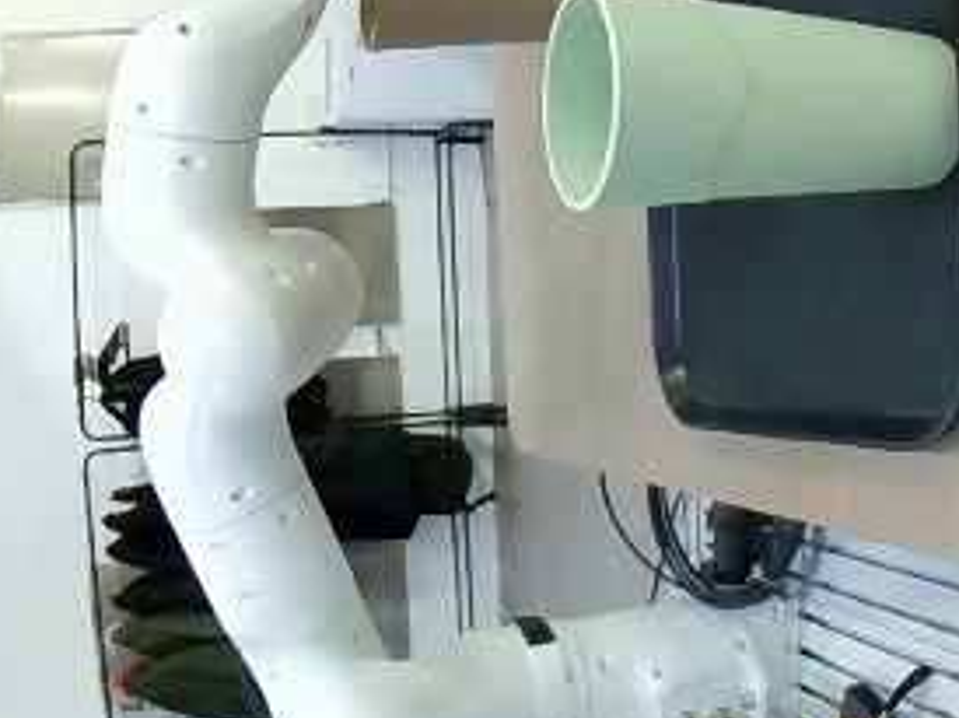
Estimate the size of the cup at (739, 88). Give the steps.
Actual span ≈ 17.2 cm
Endpoints: (542, 98), (958, 77)
Apparent span = √((958 − 542)² + (98 − 77)²) = 417 px
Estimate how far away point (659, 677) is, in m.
0.997
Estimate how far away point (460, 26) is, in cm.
91.2
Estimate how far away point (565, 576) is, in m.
3.909
